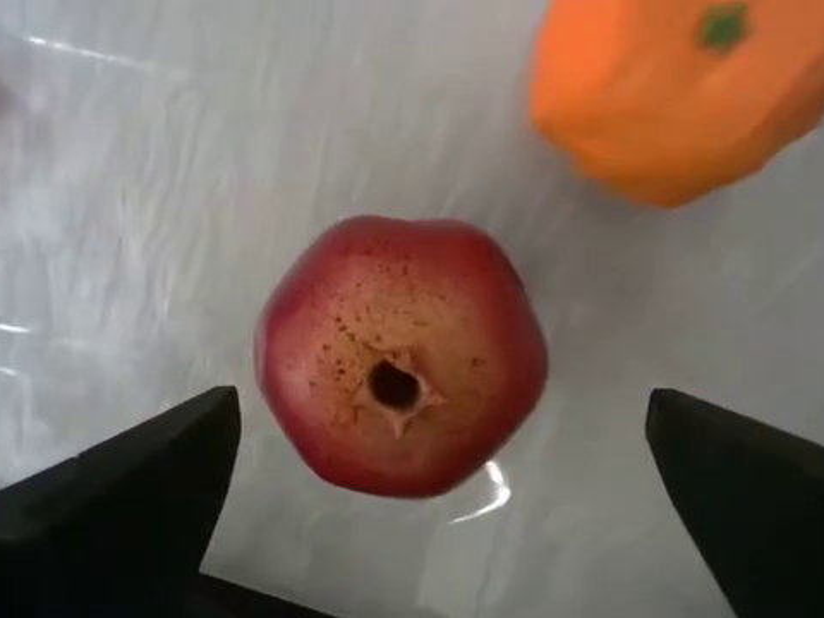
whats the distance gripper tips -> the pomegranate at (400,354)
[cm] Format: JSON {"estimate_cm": 1.7}
